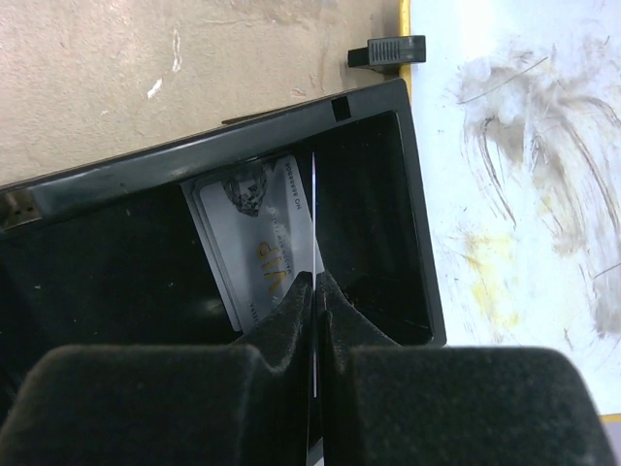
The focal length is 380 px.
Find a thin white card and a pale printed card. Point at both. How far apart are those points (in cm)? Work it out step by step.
Thin white card: pixel (315, 194), depth ≈ 20.1 cm
Pale printed card: pixel (254, 244), depth ≈ 18.7 cm
Difference across the image ≈ 3.9 cm
Depth difference = 20.1 - 18.7 = 1.4 cm
Straight-line distance = √(difference across the image² + depth difference²) = √(3.9² + 1.4²) = 4.1 cm
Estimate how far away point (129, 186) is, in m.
0.086
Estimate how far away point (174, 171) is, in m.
0.091
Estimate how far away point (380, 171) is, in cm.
15.5
